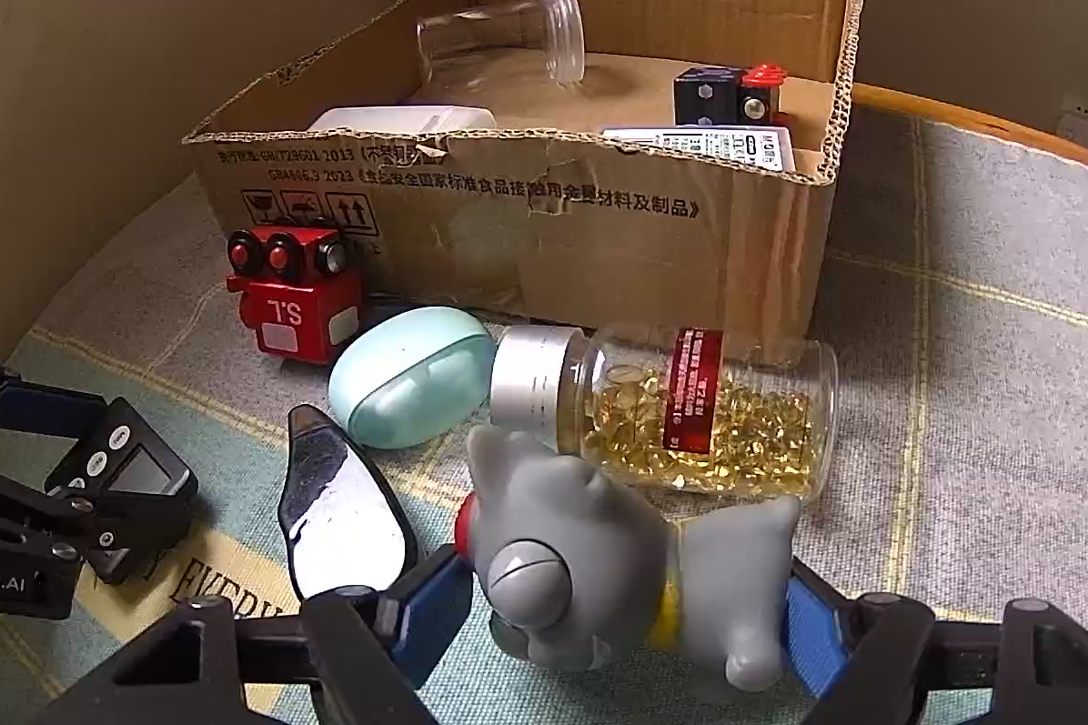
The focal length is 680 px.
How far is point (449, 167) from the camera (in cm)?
20.2
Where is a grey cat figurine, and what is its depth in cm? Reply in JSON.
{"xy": [585, 575], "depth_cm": 11.9}
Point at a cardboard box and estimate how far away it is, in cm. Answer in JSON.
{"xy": [539, 217], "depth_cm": 20.8}
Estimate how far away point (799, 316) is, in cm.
20.7
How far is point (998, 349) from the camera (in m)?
0.238
